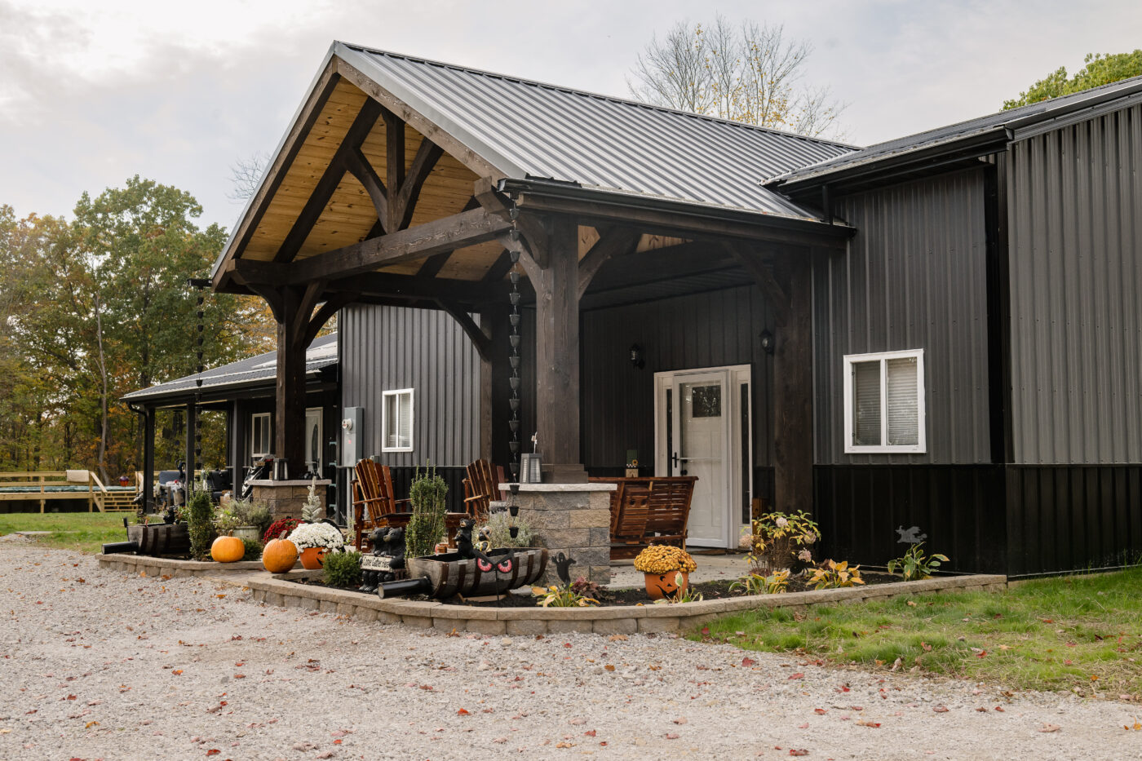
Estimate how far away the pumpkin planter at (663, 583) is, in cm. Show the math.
Edges: (645, 587), (688, 583)
Actual size ≈ 28.5 cm
Size in the image = √((688 − 645)² + (587 − 583)²) = 43 px
Focal length ≈ 1100 px
Distance = focal length × actual size / size in the image = 1100 × 28.5 / 43 = 729.1 cm
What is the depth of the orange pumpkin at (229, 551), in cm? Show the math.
Edges: (210, 549), (244, 549)
Actual size ≈ 33.2 cm
Size in the image = 244 − 210 = 34 px
Distance = focal length × actual size / size in the image = 1100 × 33.2 / 34 = 1074.1 cm
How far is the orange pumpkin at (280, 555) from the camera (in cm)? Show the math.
Edges: (262, 555), (298, 555)
Actual size ≈ 31.1 cm
Size in the image = 298 − 262 = 36 px
Distance = focal length × actual size / size in the image = 1100 × 31.1 / 36 = 950.3 cm
